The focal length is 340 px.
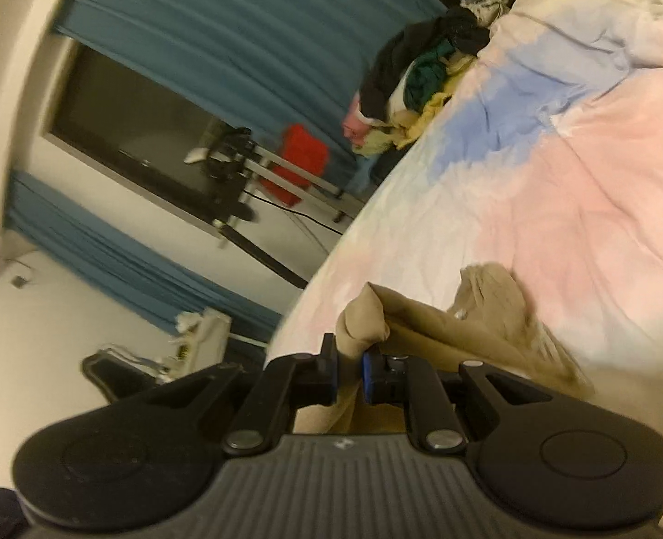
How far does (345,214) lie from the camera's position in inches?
49.53

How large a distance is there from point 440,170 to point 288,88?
48.20 inches

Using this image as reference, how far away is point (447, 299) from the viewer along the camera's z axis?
37.8 centimetres

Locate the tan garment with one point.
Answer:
(487, 329)

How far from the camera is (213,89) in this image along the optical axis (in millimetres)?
1375

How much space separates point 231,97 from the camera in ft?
4.629

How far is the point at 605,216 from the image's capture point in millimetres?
232

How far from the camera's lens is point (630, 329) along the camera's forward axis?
177mm

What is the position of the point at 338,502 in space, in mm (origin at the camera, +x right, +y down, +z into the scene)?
(1, 37, 45)

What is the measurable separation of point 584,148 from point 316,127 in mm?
1411

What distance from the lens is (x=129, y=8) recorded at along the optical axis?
3.581 feet

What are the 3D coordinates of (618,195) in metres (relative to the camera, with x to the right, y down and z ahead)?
(0.260, -0.066, 0.222)

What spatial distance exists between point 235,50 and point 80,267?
1.621 metres

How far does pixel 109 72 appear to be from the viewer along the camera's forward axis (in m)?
1.427

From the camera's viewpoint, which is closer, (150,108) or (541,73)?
(541,73)

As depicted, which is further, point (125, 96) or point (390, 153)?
point (125, 96)

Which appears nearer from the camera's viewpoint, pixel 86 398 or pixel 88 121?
pixel 86 398

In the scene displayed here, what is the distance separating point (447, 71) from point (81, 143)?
82.29 inches
